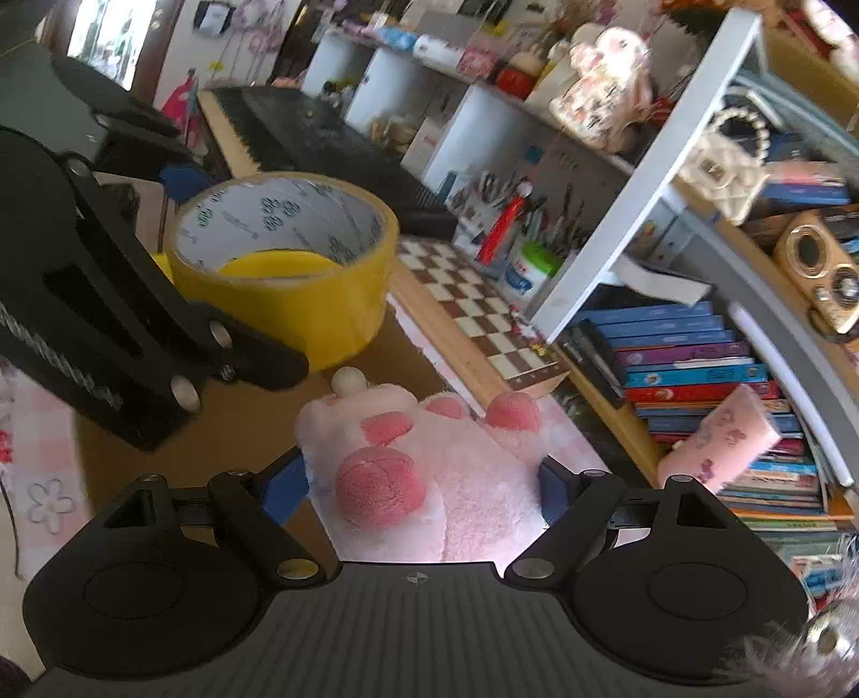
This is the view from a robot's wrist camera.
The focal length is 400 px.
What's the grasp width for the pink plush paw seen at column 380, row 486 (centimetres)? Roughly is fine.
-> 2 cm
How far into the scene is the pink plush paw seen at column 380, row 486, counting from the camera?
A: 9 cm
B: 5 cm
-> A
